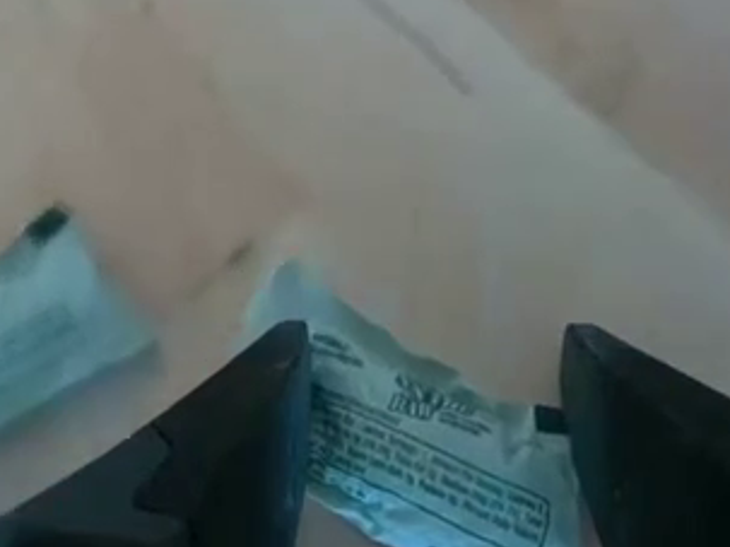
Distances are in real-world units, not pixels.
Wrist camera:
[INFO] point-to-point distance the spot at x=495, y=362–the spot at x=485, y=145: 3.5 centimetres
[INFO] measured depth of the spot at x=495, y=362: 10.9 centimetres
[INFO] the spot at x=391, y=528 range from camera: 9.9 centimetres
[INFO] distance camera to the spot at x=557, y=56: 12.7 centimetres
